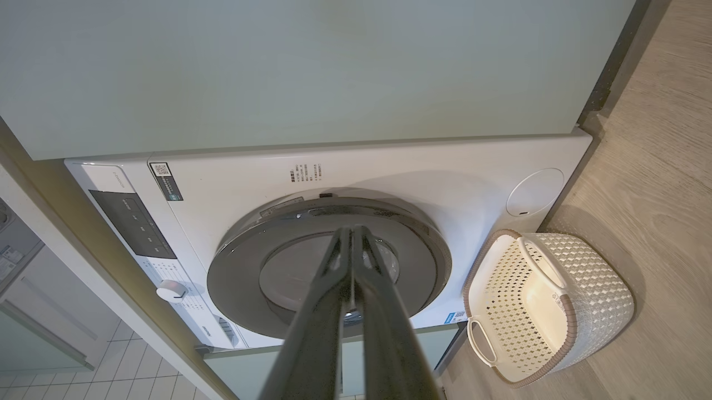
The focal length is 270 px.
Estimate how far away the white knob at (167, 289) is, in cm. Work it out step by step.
Real span ≈ 5.0 cm
Edge pixels: (159, 285), (184, 297)
Span in the image = sqrt((184 - 159)^2 + (297 - 285)^2) = 28 px
Depth = focal length * real span / span in the image = 270 * 5.0 / 28 = 48.2 cm
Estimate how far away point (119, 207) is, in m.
0.385
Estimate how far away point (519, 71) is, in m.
0.339
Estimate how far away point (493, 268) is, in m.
0.593
